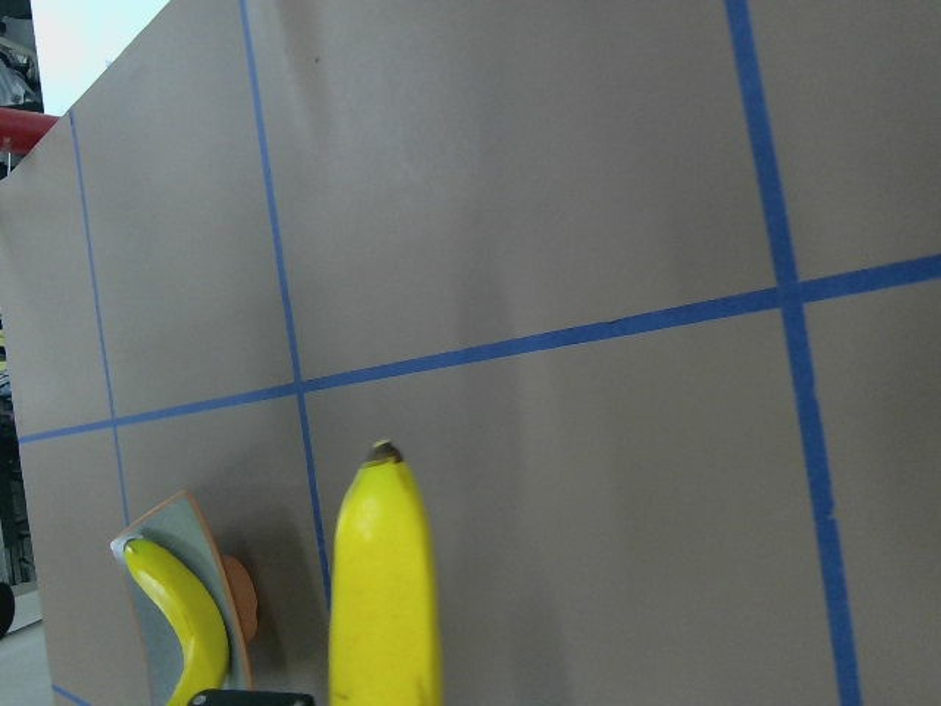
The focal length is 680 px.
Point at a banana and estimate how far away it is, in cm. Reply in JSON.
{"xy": [384, 614], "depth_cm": 23.4}
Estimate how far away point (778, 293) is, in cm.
32.2
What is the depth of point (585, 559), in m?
0.404
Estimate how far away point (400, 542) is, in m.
0.236
